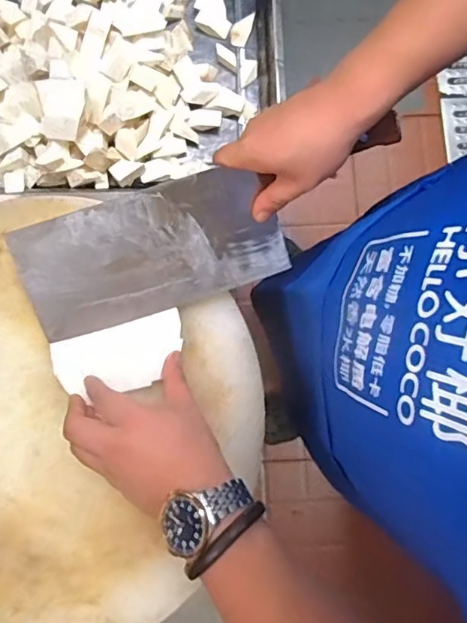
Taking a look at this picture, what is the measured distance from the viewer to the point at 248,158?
0.407 metres

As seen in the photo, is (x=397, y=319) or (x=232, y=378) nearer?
(x=397, y=319)

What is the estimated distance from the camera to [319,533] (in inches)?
50.61

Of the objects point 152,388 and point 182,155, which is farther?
point 182,155

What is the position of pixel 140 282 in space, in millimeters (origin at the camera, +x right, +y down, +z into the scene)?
(-86, -28, 466)

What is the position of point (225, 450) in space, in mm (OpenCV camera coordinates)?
(-9, 121, 493)

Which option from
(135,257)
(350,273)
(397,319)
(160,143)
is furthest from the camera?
(160,143)

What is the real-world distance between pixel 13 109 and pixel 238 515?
1.527ft

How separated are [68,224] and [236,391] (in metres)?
0.219

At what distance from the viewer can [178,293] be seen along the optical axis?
47.7 centimetres

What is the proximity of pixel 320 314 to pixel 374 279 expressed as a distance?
0.096 m

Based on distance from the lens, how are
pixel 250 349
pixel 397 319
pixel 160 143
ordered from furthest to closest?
pixel 160 143 > pixel 250 349 > pixel 397 319

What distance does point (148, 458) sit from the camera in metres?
0.404

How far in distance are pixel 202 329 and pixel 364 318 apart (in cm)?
19.2

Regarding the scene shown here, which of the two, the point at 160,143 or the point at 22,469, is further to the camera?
the point at 160,143

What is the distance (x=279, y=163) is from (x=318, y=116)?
0.046m

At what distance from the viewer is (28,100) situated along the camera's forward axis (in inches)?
20.51

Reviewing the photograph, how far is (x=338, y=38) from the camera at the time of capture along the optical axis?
1.326 m

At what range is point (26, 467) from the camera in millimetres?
490

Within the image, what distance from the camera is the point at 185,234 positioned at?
0.452 meters

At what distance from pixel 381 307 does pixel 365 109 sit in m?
0.144

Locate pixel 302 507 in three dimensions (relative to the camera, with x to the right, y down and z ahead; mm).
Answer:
(153, 436, 1289)

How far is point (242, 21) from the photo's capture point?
58.3cm
